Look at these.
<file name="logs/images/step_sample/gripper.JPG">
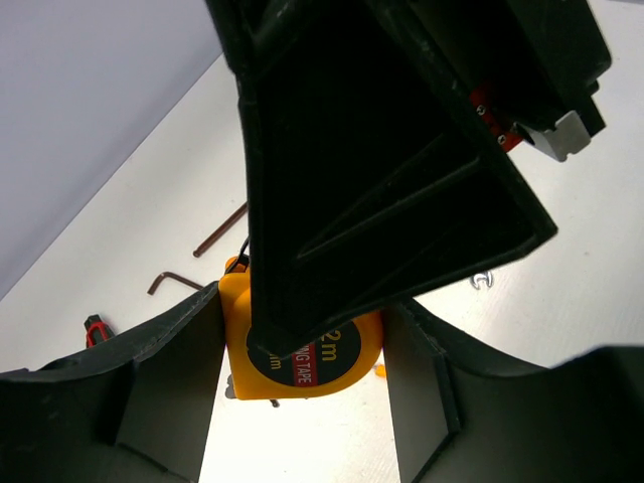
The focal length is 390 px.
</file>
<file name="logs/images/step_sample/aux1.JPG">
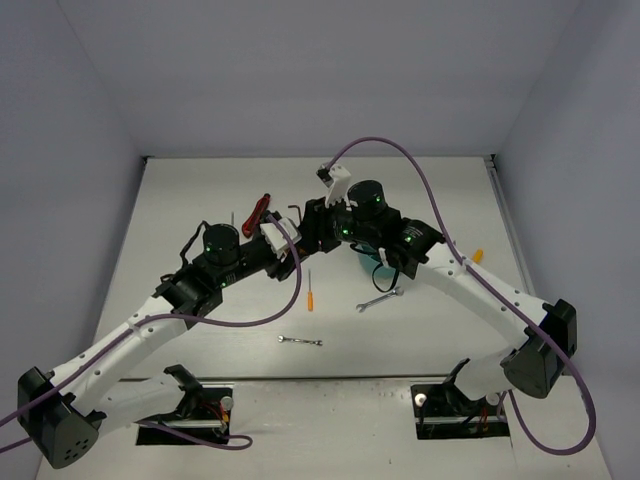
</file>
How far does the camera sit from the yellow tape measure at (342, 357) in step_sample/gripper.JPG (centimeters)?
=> 13.7
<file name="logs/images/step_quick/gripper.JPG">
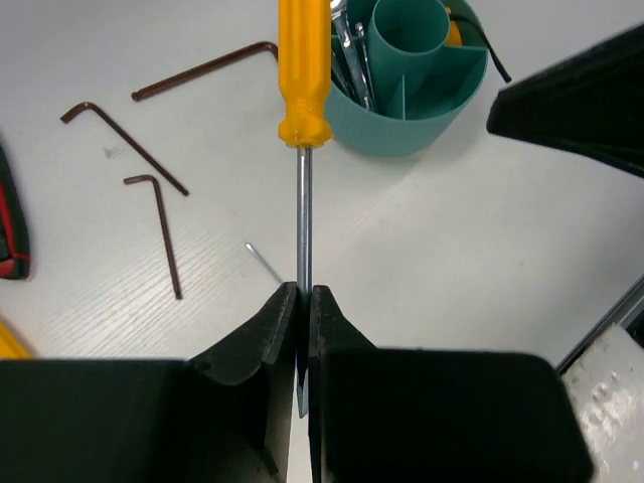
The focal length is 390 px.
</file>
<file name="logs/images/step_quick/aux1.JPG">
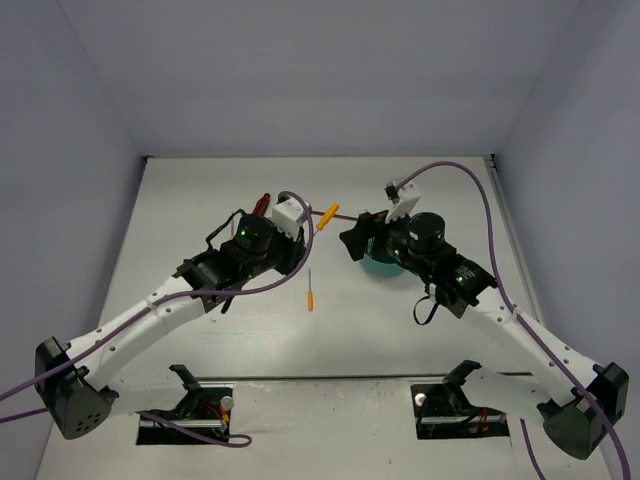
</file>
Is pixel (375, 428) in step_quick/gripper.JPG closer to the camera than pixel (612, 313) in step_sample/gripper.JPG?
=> yes
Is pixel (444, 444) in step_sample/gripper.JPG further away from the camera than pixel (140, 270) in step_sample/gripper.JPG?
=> no
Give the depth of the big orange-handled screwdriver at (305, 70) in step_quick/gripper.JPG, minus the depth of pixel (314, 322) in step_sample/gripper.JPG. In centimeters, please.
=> 2.1
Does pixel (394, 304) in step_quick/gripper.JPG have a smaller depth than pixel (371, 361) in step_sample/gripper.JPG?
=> no
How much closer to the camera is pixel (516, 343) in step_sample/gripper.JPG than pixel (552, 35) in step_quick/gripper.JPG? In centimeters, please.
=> 9.5
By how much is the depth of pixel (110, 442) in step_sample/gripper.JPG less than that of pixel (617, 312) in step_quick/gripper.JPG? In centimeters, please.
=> 32.3
